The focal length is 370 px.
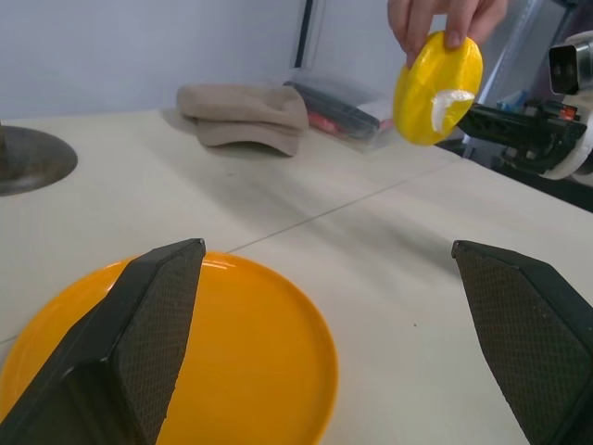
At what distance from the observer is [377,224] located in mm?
451

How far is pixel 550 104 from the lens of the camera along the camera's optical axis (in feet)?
1.020

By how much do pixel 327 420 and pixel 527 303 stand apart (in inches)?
6.71

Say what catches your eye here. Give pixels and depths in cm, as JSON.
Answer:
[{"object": "beige cap", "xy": [243, 112], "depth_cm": 55.0}]

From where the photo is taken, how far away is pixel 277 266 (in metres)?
0.350

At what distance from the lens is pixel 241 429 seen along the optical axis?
21.1 cm

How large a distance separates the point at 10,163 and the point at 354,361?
405 millimetres

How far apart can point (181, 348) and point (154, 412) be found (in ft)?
0.057

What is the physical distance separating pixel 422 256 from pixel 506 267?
346 millimetres

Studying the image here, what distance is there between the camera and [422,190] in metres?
0.575

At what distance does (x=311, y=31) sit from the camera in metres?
1.082

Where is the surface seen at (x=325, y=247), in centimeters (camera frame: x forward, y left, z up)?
(38.9, -2.9, -2.5)

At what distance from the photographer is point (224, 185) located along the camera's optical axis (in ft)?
1.519

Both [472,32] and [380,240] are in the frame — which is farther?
[380,240]

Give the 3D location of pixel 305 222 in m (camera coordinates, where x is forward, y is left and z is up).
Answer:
(0.424, -0.009, 0.002)

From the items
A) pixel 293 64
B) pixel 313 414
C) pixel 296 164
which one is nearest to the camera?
pixel 313 414

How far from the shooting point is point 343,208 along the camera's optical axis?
1.553 ft

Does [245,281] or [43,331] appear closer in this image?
[43,331]
